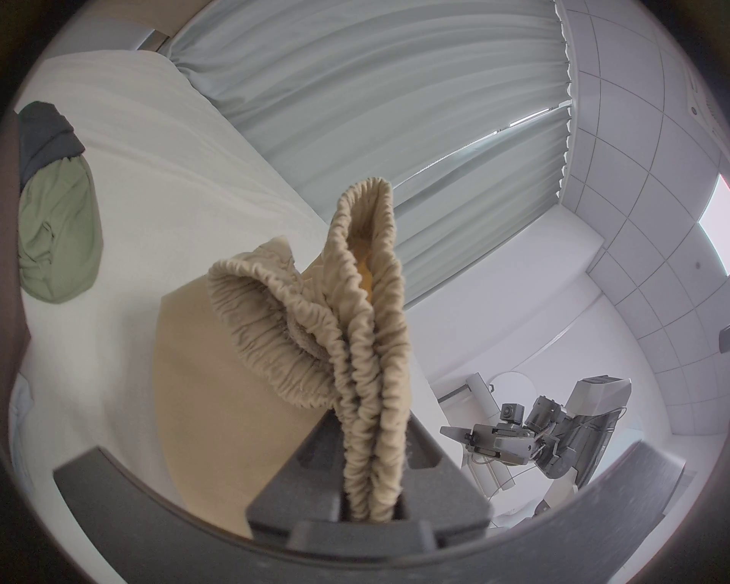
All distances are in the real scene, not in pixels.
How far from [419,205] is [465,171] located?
1.419ft

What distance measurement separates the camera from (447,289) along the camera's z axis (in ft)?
7.033

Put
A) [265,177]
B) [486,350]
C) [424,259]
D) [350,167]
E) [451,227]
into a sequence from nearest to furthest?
1. [265,177]
2. [350,167]
3. [451,227]
4. [424,259]
5. [486,350]

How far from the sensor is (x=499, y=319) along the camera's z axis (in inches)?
73.39

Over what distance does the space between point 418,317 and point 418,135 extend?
1.753m

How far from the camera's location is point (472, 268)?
208.9 cm

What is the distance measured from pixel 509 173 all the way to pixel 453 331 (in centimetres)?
163.1

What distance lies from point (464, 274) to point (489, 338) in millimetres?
784

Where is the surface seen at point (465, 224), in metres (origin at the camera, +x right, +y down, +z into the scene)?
(0.911, -0.610, 1.615)

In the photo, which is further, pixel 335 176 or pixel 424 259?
pixel 424 259

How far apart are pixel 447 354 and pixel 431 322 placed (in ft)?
1.280

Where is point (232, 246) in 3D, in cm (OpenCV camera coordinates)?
(-22.7, -7.9, 29.4)

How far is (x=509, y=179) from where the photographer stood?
51.75 inches

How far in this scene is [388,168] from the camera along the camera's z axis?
1.060 metres

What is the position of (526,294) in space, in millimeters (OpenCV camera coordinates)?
(1776, 20, 1793)

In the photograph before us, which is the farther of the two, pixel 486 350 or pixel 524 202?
pixel 486 350

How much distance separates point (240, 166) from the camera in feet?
1.592

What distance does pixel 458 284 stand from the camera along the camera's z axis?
2110 millimetres

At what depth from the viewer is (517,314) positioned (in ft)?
5.948

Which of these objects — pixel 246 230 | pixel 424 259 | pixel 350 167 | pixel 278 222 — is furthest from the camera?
pixel 424 259

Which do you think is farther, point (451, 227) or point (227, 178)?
point (451, 227)

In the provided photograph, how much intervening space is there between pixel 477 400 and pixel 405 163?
2472mm

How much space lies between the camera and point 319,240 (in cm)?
81.8
